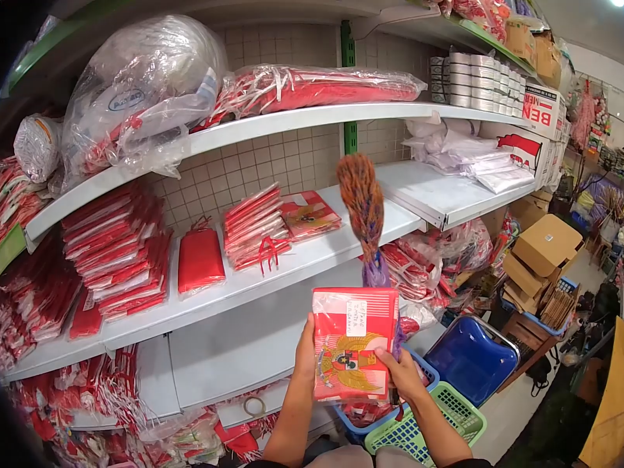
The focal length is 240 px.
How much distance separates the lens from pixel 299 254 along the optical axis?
53.3cm

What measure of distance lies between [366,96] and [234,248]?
0.43 m

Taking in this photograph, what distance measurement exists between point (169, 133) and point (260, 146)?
18.70 inches

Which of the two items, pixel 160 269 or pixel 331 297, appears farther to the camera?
pixel 160 269

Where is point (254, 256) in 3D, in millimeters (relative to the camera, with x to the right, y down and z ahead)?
(-118, 47, 485)

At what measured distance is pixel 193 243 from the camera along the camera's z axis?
0.59m

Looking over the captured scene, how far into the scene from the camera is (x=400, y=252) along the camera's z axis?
99.8 centimetres

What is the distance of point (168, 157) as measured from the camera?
0.866ft

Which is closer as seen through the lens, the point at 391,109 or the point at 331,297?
the point at 331,297

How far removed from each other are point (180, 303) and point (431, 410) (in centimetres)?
52.2

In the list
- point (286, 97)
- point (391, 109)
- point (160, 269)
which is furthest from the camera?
point (160, 269)

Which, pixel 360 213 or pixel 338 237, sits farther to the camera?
pixel 338 237

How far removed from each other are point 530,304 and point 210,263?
1234 millimetres

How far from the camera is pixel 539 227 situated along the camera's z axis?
2.439 feet

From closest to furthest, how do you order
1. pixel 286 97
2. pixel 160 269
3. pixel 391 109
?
1. pixel 286 97
2. pixel 391 109
3. pixel 160 269

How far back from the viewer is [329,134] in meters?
0.84

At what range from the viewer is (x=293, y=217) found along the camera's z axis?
636mm

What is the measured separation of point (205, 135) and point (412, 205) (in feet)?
1.86

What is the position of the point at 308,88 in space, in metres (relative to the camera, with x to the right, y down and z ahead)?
(-0.013, -0.251, 0.360)

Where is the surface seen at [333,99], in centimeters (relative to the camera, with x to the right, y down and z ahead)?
(3.5, -25.8, 40.6)

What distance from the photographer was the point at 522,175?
2.478 ft

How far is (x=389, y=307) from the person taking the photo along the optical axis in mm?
348

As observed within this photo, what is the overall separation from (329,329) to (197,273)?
318 mm
